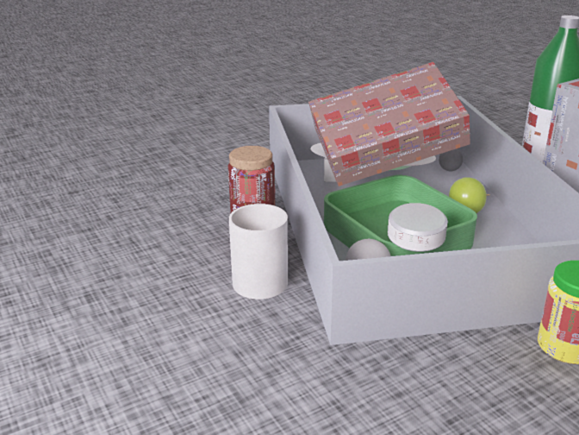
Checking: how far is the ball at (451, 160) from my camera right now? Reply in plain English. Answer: The camera sees the ball at (451, 160) at a depth of 1306 mm.
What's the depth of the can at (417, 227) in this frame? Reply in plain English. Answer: Relative to the camera, the can at (417, 227) sits at a depth of 957 mm.
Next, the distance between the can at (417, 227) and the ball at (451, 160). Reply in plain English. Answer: distance from the can at (417, 227) to the ball at (451, 160) is roughly 394 mm
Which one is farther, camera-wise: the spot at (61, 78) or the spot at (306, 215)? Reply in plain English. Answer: Of the spot at (61, 78) and the spot at (306, 215), the more remote from the camera is the spot at (61, 78).
